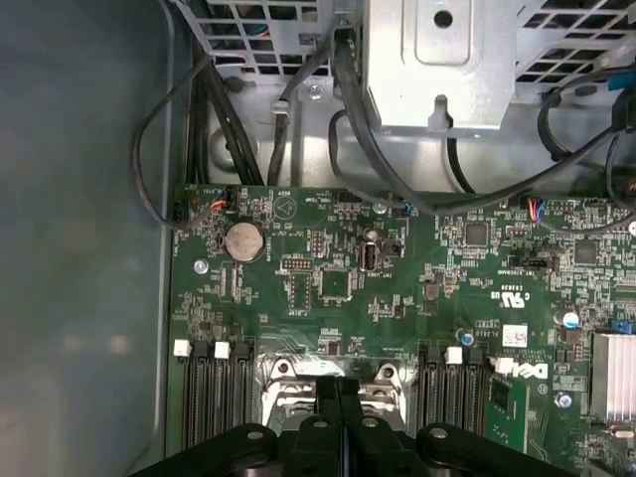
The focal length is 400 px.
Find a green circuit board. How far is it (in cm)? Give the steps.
Position in the image: (321, 277)
Opposite edges: (170, 318), (592, 335)
Apparent size = √((592 − 170)² + (335 − 318)²) = 422 px
Actual size ≈ 22.5 cm
Depth = focal length × actual size / apparent size = 400 × 22.5 / 422 = 21.3 cm
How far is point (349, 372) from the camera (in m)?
0.209
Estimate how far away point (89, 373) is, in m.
0.145
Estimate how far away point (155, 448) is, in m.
0.204
